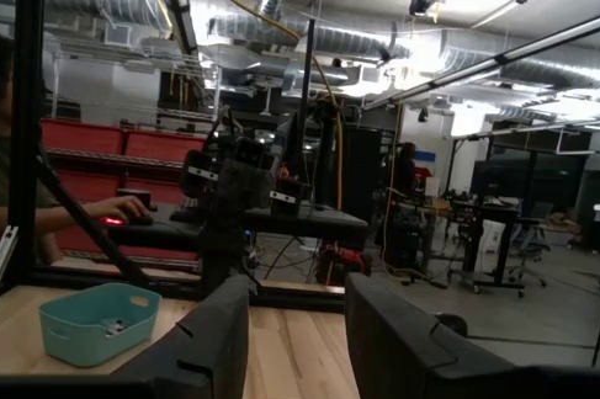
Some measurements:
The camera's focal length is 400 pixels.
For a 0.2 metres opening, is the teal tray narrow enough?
Yes
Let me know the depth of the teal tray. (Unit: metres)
0.465
